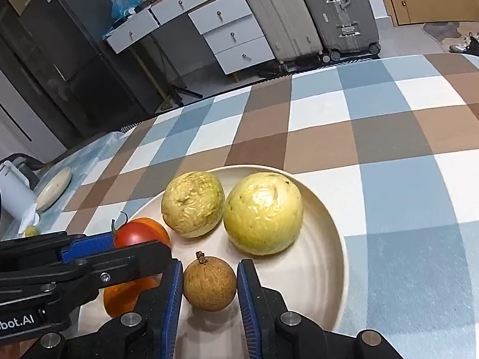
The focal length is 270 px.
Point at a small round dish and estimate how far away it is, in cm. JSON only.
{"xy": [56, 185], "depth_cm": 83.7}
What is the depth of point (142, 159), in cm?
39.4
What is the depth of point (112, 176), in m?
0.411
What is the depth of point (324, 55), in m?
1.266
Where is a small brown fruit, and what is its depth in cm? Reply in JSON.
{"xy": [209, 282], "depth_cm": 12.0}
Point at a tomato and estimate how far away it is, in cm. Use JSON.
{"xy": [133, 235], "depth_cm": 19.1}
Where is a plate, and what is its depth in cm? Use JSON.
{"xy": [323, 250], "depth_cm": 14.6}
